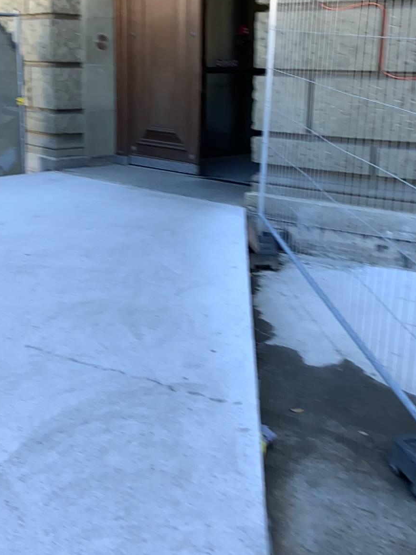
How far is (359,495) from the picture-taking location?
9.51 ft

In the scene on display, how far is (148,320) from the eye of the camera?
419 centimetres

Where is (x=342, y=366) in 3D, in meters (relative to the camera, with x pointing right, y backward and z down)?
(0.70, -4.06, 0.46)

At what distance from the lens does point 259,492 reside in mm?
2762

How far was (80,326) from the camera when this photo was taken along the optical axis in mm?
4072

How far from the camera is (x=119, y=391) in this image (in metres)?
3.40

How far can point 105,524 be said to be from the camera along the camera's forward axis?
2.54 m

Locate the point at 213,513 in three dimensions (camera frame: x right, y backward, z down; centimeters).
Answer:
(2, -261, 78)

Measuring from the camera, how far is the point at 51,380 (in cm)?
348

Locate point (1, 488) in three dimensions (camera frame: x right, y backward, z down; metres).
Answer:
(-0.70, -2.70, 0.71)

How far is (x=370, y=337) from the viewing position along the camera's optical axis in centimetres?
441

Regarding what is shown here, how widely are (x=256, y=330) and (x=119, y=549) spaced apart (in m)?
2.28

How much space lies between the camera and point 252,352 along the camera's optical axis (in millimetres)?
4169
